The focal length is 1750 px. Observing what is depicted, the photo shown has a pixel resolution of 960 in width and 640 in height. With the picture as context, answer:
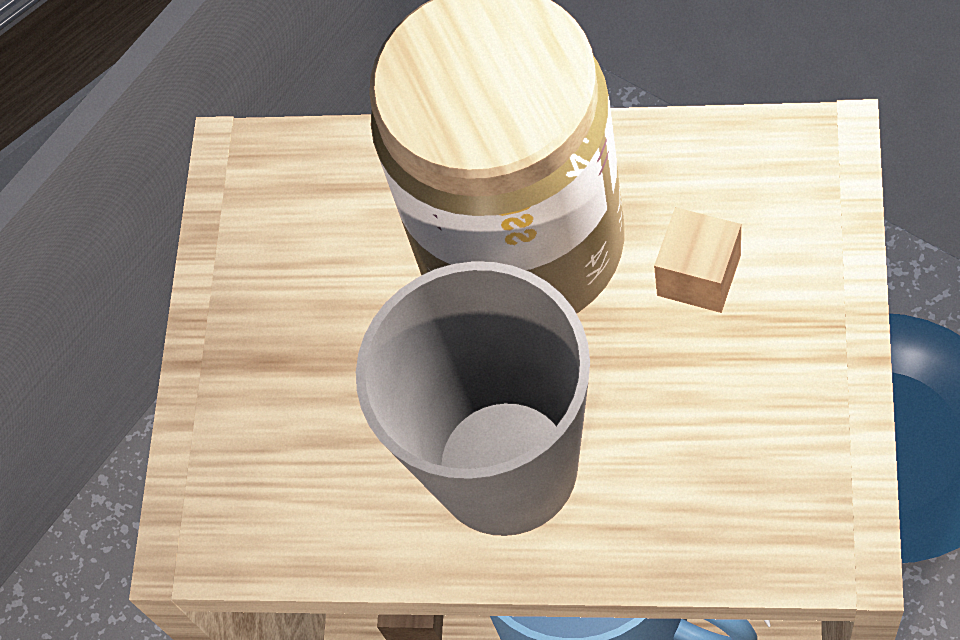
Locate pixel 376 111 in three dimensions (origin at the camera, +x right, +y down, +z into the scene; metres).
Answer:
(-0.032, -0.064, 0.538)

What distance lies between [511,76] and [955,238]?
1.879 meters

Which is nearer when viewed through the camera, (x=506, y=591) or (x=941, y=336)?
(x=506, y=591)

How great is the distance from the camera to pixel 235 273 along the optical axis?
648 millimetres

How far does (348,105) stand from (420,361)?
88.4cm

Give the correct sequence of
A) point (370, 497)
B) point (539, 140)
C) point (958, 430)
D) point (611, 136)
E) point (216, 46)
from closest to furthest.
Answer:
point (539, 140) → point (611, 136) → point (370, 497) → point (216, 46) → point (958, 430)

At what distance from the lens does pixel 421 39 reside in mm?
546

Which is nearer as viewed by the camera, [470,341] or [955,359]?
[470,341]

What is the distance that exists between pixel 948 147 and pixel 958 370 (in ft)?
3.676

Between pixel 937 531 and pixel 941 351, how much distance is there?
0.142 metres

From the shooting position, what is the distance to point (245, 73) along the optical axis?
1273 millimetres

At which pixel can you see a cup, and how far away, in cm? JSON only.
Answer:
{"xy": [480, 392], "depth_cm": 59.9}

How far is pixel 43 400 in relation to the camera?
4.176 ft

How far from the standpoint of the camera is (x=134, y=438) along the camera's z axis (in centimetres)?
139.7

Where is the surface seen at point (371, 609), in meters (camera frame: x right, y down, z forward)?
(-0.037, 0.098, 0.596)

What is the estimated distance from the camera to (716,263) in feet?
1.961

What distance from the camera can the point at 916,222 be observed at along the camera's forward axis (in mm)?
2328

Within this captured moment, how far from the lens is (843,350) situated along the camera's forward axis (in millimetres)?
604

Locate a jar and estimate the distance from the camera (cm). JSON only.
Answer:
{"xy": [500, 142], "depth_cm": 52.7}
